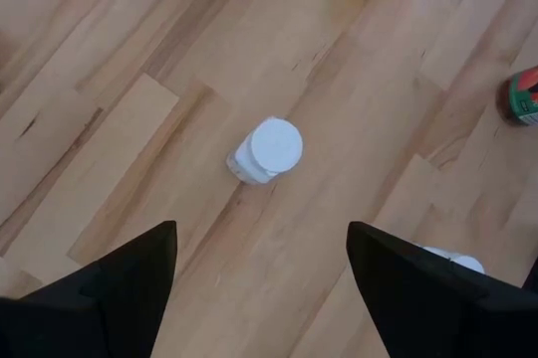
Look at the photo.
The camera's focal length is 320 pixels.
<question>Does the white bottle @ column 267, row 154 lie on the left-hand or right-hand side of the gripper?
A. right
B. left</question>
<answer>A</answer>
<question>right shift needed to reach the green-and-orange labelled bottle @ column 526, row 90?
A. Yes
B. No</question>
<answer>A</answer>
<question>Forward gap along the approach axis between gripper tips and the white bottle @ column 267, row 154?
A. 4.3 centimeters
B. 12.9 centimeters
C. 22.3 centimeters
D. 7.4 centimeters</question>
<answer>B</answer>
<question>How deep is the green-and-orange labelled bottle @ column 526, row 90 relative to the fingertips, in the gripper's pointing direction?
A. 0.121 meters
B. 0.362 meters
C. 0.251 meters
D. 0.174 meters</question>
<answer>C</answer>
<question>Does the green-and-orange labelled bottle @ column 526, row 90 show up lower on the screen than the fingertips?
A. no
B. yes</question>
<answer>A</answer>
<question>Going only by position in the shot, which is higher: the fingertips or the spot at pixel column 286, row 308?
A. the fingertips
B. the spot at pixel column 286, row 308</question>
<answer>A</answer>
